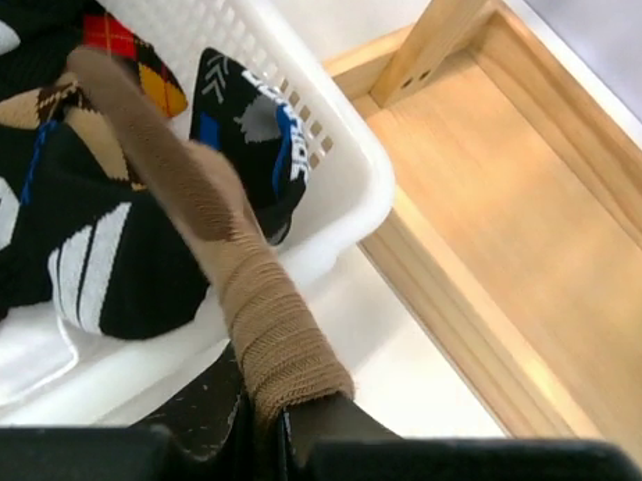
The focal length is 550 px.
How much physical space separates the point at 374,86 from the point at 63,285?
29.5 centimetres

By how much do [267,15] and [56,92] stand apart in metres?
0.11

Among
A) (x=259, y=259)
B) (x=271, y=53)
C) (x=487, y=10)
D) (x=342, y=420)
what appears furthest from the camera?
(x=487, y=10)

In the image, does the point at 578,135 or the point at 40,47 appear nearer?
the point at 40,47

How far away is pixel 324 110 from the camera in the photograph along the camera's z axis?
27.7cm

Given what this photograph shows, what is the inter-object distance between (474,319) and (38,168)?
24.6cm

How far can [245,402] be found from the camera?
3.49 inches

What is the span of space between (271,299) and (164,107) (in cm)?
25.8

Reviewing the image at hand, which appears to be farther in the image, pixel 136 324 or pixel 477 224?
pixel 477 224

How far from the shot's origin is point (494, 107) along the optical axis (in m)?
0.48

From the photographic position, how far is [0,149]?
0.25 metres

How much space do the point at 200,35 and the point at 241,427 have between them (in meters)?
0.29

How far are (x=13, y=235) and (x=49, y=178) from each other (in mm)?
55

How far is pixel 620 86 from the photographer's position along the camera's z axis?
58.4 cm

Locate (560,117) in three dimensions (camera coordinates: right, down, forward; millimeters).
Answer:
(198, -102, 469)

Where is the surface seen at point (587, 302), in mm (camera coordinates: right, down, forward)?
(198, 47, 421)

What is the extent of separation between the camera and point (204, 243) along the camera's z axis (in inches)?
4.27

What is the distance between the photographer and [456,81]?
1.570 feet

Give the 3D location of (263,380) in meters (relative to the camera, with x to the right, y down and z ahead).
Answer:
(-0.010, 0.025, 0.095)

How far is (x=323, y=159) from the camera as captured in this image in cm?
28.3

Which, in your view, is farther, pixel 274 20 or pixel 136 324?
pixel 274 20

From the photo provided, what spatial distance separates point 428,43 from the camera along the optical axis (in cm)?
38.0

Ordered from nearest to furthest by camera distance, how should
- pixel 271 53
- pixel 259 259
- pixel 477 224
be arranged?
pixel 259 259 → pixel 271 53 → pixel 477 224
